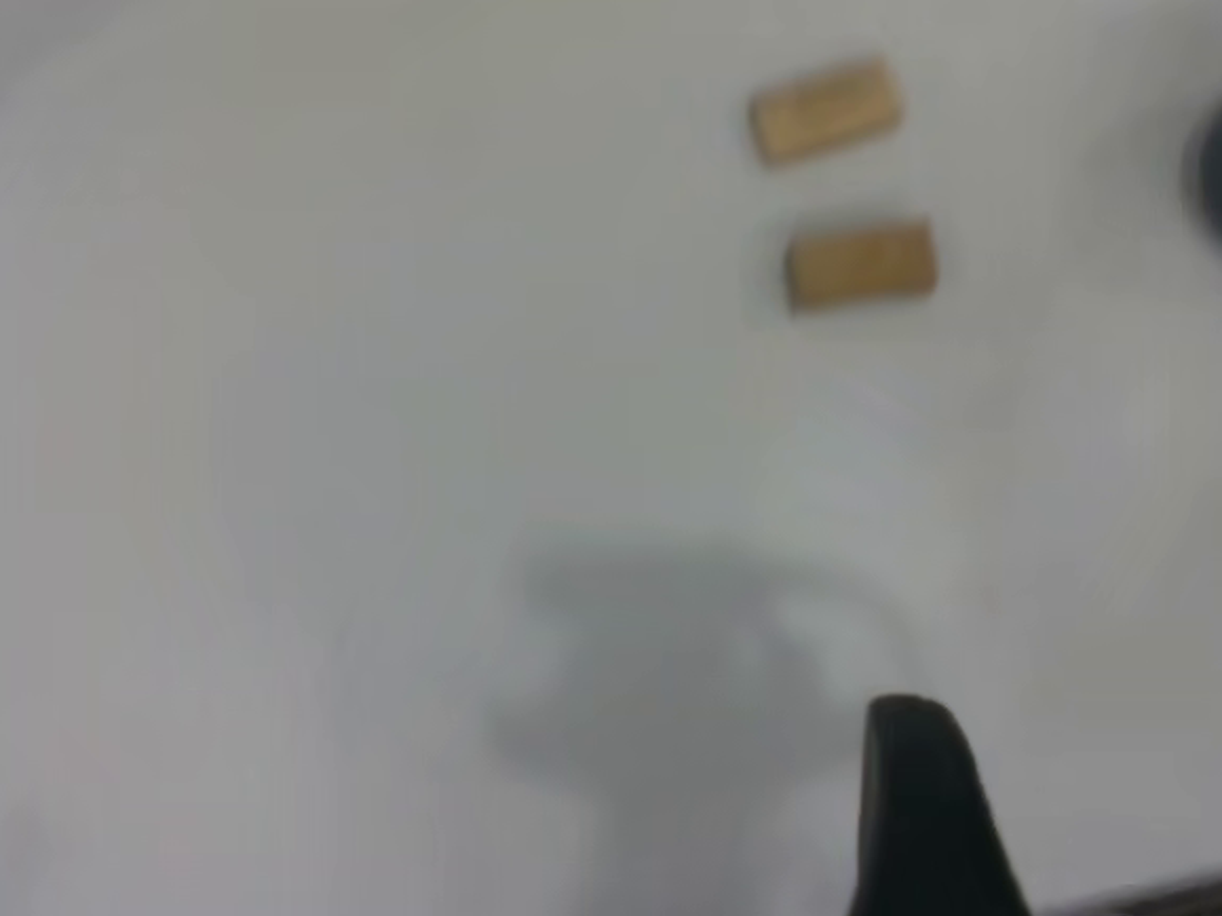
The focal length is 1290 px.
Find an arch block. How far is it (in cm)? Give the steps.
Pixel: (860, 262)
Endpoints: (787, 274), (935, 254)
Apparent size = sqrt((935 - 787)**2 + (274 - 254)**2) = 149 px
Actual size ~ 6.4 cm
Depth = focal length * actual size / apparent size = 1290 * 6.4 / 149 = 55.4 cm
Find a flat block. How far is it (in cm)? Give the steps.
Pixel: (828, 110)
Endpoints: (752, 135), (898, 86)
Apparent size = sqrt((898 - 752)**2 + (135 - 86)**2) = 154 px
Actual size ~ 6.9 cm
Depth = focal length * actual size / apparent size = 1290 * 6.9 / 154 = 57.8 cm
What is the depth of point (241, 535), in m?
0.59
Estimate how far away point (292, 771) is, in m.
0.58
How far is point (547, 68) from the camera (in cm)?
60.5
